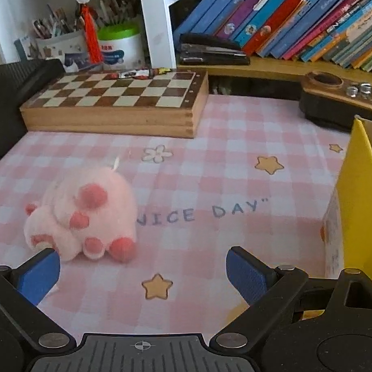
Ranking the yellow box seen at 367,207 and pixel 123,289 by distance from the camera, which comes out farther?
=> Pixel 123,289 is farther.
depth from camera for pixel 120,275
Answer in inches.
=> It's roughly 9.9in from the lens.
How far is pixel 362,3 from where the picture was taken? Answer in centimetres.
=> It's roughly 40.2cm from the lens.
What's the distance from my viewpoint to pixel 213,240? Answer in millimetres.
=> About 276mm from the camera.
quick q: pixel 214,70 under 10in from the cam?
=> No.
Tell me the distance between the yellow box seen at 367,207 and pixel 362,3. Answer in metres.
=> I'd say 0.461m.
